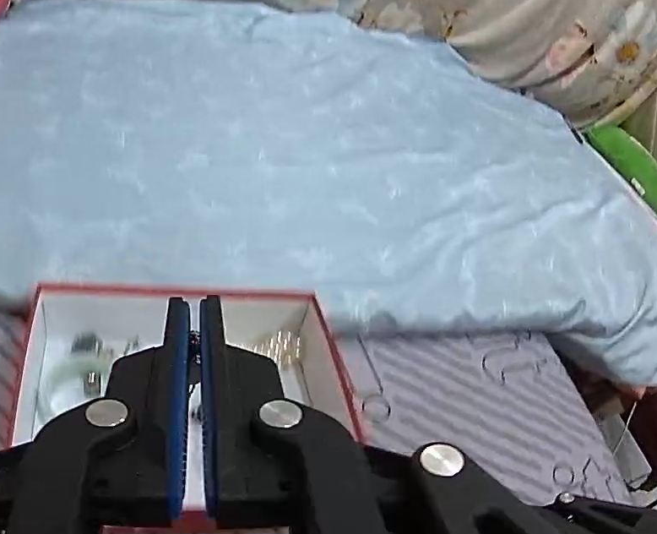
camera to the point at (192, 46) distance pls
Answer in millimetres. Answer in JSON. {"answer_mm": 857}
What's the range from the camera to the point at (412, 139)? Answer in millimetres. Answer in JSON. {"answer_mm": 803}
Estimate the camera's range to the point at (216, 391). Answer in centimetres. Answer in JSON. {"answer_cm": 9.2}
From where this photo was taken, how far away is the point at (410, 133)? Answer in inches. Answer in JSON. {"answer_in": 32.3}
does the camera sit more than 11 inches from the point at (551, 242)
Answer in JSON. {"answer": true}
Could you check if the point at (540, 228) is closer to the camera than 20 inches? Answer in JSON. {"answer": false}
